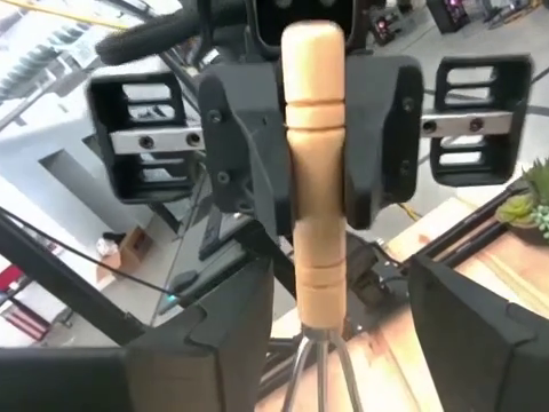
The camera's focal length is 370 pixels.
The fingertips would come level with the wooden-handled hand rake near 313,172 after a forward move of 0.4 inches.
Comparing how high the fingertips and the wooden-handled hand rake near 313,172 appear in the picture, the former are lower.
